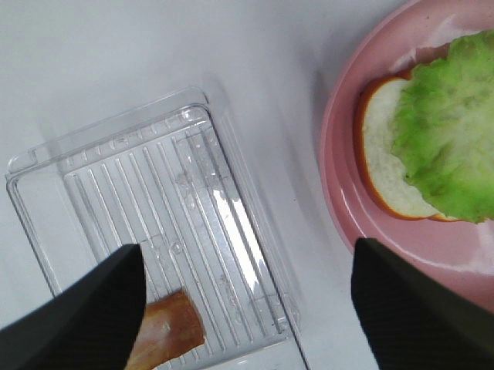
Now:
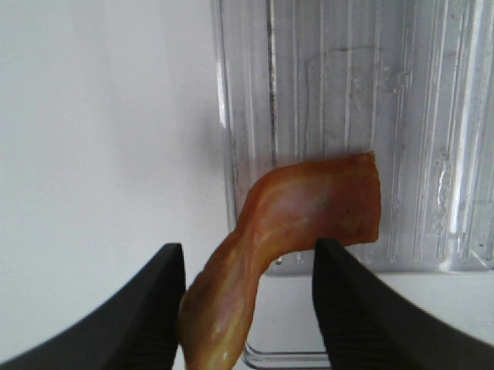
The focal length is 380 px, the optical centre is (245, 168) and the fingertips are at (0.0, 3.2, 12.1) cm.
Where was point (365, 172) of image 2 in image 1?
[181, 302]
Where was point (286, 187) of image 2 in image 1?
[142, 325]
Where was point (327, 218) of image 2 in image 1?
[172, 337]
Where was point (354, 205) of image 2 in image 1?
[183, 324]
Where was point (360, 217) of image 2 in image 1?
[189, 330]
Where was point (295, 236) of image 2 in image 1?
[157, 354]
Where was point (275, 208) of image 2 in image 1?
[138, 340]
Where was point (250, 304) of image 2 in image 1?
out of view
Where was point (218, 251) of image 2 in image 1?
out of view
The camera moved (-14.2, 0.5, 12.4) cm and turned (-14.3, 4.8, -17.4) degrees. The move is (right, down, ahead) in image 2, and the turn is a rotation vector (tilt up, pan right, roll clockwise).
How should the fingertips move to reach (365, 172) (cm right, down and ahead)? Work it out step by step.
In image 1: (181, 302)
Lens distortion: small
Corrected for the turn = (181, 302) rotated by (14.3, -4.8, 17.4) degrees = (129, 176)
Shift in x = 129 - 365 = -236 px
Pixels from centre = 129 - 245 = -116 px
Depth = (focal length * move right - pixels from centre * move ahead) / shift = (380 * (-14.2) - (-116) * 12.4) / (-236) = (-5396 - (-1438.4)) / (-236) = -3957.6 / (-236) = 16.8 cm
Right of the camera = (x - centre x) * depth / focal length = (365 - 245) * 16.8 / 380 = 5.3 cm
Down from the camera = (y - centre y) * depth / focal length = (172 - 168) * 16.8 / 380 = 0.2 cm
From the fingertips = (right, down, depth) - fingertips = (5.3, 0.2, 16.8) - (0.0, 3.2, 12.1) = (5.3, -3.0, 4.7) cm
Would the fingertips close on that exact spot? no
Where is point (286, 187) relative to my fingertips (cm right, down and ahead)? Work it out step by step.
In image 1: (142, 325)
Lens distortion: small
Corrected for the turn = (142, 325) rotated by (14.3, -4.8, 17.4) degrees = (87, 186)
Shift in x = 87 - 286 = -199 px
Pixels from centre = 87 - 245 = -158 px
Depth = (focal length * move right - pixels from centre * move ahead) / shift = (380 * (-14.2) - (-158) * 12.4) / (-199) = (-5396 - (-1959.2)) / (-199) = -3436.8 / (-199) = 17.3 cm
Right of the camera = (x - centre x) * depth / focal length = (286 - 245) * 17.3 / 380 = 1.9 cm
Down from the camera = (y - centre y) * depth / focal length = (187 - 168) * 17.3 / 380 = 0.9 cm
From the fingertips = (right, down, depth) - fingertips = (1.9, 0.9, 17.3) - (0.0, 3.2, 12.1) = (1.9, -2.3, 5.2) cm
Would the fingertips close on that exact spot? no
